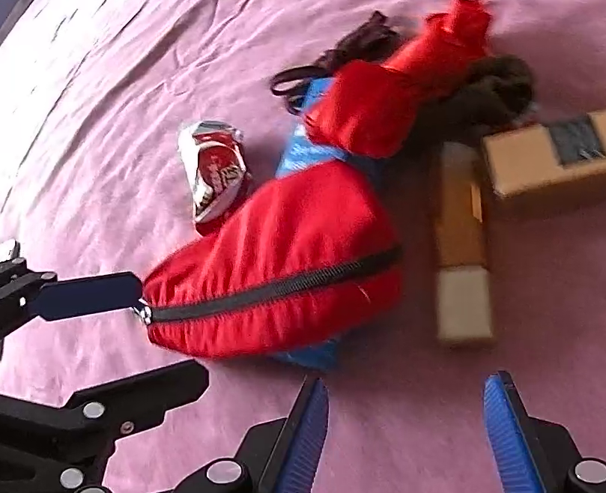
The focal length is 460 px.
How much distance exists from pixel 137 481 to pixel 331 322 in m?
0.22

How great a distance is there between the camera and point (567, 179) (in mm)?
195

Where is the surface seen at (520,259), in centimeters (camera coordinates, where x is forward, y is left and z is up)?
(22.5, -11.5, -0.6)

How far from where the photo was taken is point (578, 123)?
0.20 m

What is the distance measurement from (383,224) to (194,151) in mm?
193

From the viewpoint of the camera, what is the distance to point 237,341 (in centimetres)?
23.6

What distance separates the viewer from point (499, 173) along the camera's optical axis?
0.695 ft

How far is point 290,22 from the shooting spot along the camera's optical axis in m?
0.40

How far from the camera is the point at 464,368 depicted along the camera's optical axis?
21.9cm

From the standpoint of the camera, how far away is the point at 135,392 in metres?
0.15

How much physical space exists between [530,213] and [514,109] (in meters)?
0.06

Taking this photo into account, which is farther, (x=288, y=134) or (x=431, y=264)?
(x=288, y=134)

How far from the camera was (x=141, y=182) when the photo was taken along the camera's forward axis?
0.42m

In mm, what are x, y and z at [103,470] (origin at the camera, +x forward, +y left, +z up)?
(124, 67, -68)

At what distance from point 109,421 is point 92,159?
420mm

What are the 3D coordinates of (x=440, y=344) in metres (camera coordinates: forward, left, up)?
(0.230, -0.071, -0.051)

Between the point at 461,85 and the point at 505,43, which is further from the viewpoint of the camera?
the point at 505,43

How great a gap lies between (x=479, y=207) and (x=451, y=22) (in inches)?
4.80

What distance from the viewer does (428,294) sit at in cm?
24.3

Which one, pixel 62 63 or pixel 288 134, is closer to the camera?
pixel 288 134

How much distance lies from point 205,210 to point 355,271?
157 millimetres

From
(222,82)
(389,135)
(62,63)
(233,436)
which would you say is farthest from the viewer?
(62,63)

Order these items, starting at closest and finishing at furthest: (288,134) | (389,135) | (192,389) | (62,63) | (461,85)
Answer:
1. (192,389)
2. (389,135)
3. (461,85)
4. (288,134)
5. (62,63)
